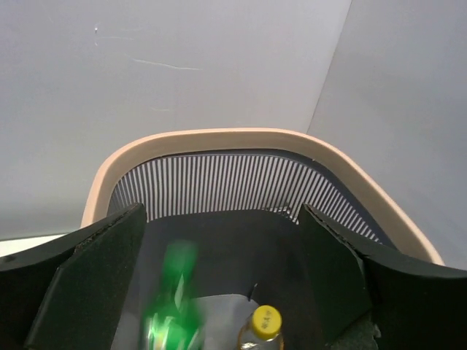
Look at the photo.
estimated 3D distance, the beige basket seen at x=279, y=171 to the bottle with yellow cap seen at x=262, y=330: 186 millimetres.
